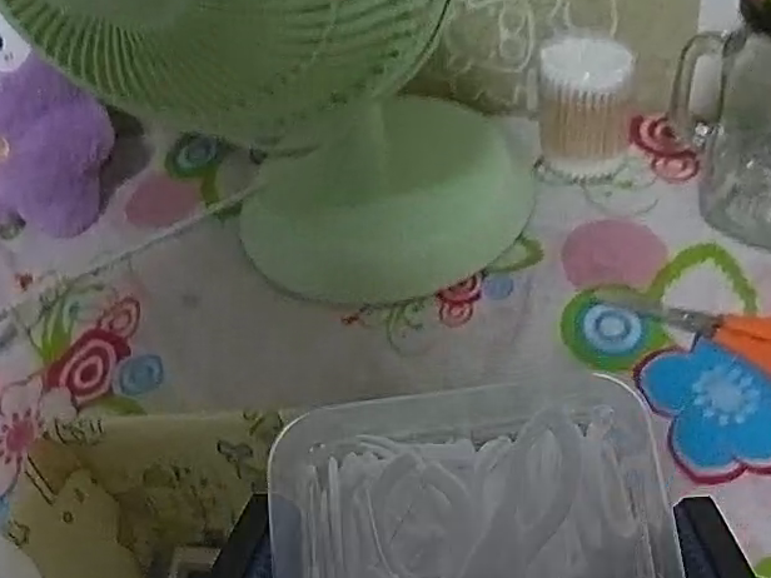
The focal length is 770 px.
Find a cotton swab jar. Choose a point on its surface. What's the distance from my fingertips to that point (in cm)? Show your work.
Where the fingertips would meet: at (489, 529), depth ≈ 12.9 cm
Cotton swab jar: at (582, 68), depth ≈ 41.4 cm
Ahead = object depth − fingertip depth = 41.4 − 12.9 = 28.5 cm
Right of the fingertips ≈ 5.5 cm
Down from the fingertips ≈ -17.6 cm
Total distance = √(ahead² + right² + down²) = √(28.5² + 5.5² + (-17.6)²) = 33.9 cm
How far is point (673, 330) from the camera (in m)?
0.376
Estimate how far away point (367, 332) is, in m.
0.389
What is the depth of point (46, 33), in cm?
27.4
